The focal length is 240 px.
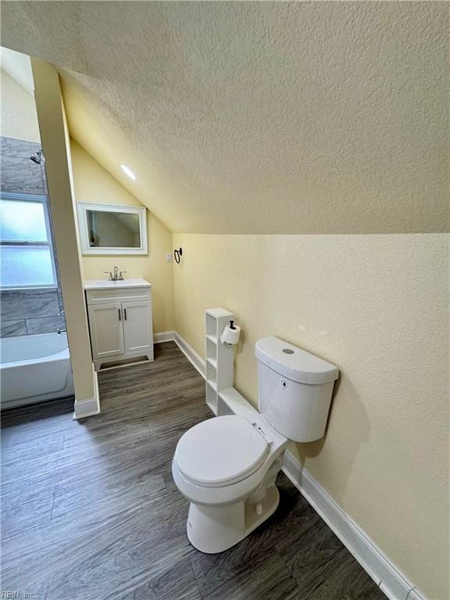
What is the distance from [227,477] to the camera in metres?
0.98

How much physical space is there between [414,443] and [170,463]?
4.33ft

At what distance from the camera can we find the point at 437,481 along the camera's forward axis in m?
0.81

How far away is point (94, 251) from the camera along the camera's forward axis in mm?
2686

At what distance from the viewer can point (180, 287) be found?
2996 millimetres

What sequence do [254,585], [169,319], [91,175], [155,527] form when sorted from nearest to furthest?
[254,585] → [155,527] → [91,175] → [169,319]

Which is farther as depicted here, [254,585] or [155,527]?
[155,527]

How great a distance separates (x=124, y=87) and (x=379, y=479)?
201 cm

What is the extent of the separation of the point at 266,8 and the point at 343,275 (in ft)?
2.80

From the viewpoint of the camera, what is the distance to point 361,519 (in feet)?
3.52

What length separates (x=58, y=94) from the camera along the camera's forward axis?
1.42m

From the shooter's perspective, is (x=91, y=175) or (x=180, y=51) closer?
(x=180, y=51)

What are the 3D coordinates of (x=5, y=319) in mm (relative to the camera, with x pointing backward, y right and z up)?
(-2424, -2221, -193)

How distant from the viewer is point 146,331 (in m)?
2.70

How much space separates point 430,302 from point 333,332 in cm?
40

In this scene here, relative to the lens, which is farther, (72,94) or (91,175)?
(91,175)

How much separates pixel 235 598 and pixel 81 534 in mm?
752

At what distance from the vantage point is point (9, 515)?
1218mm

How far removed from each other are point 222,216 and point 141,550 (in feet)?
5.95

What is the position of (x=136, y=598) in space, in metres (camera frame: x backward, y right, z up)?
(-0.95, -0.35, -1.18)

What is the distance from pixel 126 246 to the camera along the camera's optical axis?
9.29 feet

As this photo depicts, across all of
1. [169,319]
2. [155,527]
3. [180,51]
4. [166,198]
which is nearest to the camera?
[180,51]

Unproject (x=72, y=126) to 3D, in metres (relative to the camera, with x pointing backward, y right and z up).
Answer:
(-2.13, -1.35, 1.54)
